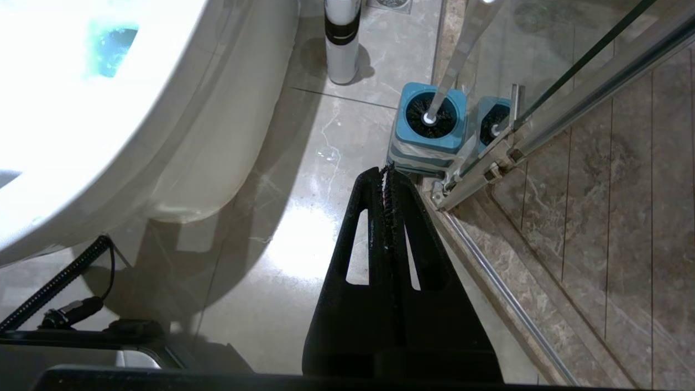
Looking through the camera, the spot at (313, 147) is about 712mm away.
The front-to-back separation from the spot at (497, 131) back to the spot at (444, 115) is 137mm.
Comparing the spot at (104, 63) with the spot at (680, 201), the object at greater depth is the spot at (680, 201).
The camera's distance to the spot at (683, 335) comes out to 619mm.
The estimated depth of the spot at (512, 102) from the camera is 379mm.
